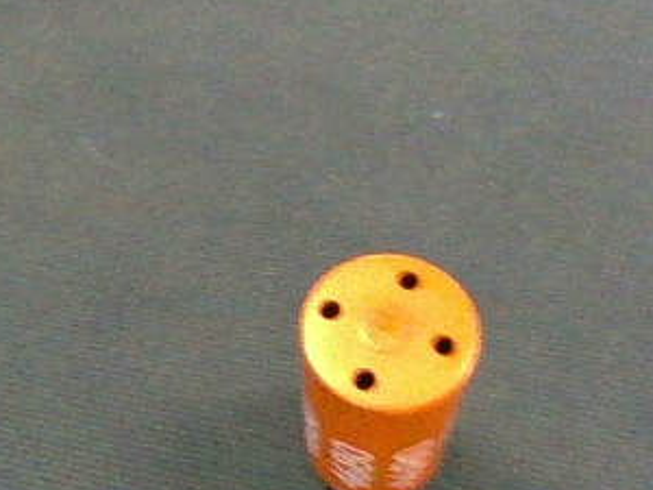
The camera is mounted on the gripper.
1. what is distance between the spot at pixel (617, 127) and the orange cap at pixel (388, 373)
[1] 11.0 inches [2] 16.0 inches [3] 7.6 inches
3
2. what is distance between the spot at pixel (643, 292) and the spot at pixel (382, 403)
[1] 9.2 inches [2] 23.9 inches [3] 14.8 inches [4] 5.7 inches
4
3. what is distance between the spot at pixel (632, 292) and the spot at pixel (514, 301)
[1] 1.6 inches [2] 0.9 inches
1
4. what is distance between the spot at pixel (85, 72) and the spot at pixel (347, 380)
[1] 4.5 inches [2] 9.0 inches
2
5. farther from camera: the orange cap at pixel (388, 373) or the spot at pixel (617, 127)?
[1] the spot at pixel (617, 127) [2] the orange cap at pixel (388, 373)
1
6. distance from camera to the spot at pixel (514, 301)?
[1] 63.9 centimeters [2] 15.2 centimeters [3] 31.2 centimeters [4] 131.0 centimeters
3
